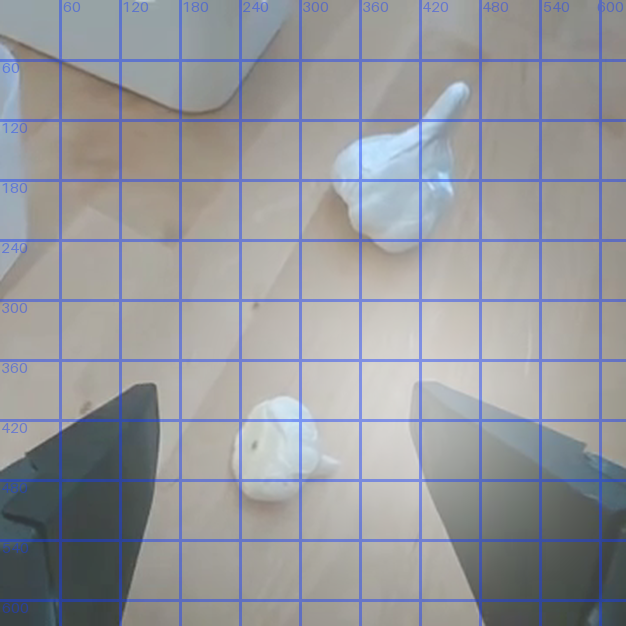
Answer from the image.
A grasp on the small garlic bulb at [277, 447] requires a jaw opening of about 3.4cm.
